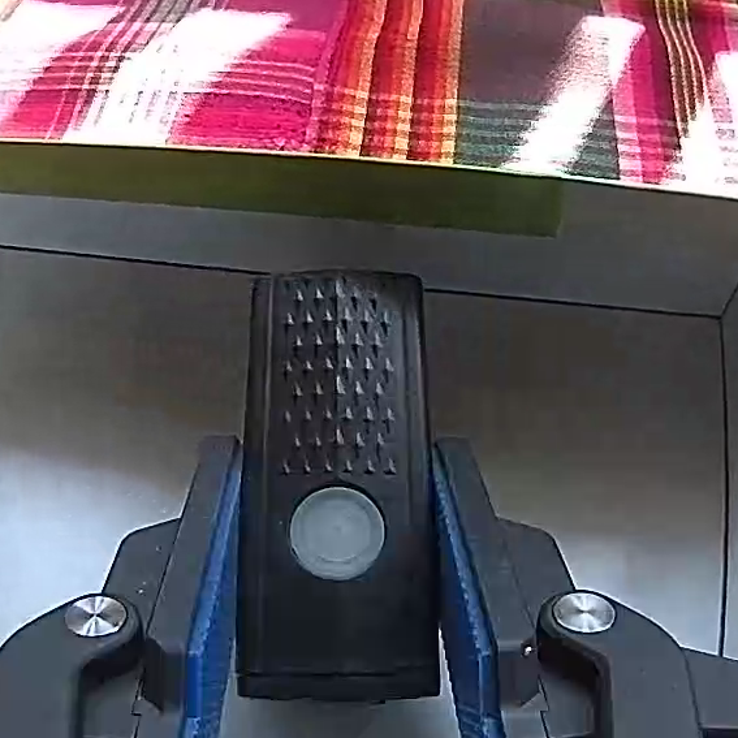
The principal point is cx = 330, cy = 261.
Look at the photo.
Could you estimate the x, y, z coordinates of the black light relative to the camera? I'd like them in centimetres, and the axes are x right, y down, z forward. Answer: (0.1, 2.4, 11.2)
